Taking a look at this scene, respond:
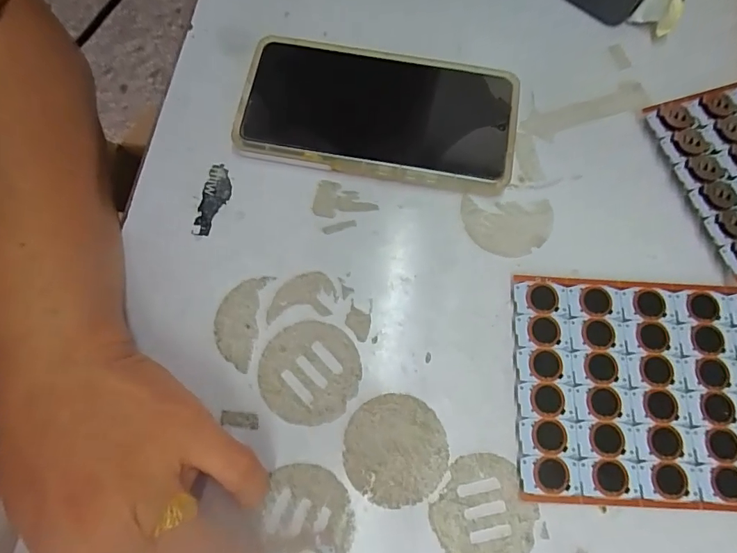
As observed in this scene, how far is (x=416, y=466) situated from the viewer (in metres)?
0.233

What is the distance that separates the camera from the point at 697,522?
229 mm

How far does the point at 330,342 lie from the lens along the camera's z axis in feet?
0.818

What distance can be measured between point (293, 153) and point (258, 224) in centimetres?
4.6

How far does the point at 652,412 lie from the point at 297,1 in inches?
14.64

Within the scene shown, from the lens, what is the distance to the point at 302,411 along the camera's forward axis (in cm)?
23.9

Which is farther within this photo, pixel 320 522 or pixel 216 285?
pixel 216 285

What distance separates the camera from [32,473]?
0.183 meters

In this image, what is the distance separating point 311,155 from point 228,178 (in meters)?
0.053

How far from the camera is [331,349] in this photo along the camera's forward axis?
9.76 inches

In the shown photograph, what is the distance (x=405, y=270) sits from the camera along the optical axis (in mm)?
260

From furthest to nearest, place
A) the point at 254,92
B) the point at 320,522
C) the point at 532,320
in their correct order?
the point at 254,92 → the point at 532,320 → the point at 320,522

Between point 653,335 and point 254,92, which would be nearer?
point 653,335

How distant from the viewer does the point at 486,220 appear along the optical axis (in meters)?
0.271

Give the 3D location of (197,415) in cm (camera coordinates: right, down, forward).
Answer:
(-7.6, 6.2, 19.9)

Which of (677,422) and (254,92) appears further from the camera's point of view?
(254,92)

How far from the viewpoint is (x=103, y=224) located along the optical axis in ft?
0.825

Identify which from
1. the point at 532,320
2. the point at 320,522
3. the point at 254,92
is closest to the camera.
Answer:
the point at 320,522

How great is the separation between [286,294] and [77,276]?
0.337 ft

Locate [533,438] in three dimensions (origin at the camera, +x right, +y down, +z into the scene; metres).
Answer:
(0.085, 0.083, 0.232)

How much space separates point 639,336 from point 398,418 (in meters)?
0.140

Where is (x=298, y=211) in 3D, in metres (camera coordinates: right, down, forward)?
(-0.042, -0.039, 0.269)

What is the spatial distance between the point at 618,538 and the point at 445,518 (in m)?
0.087
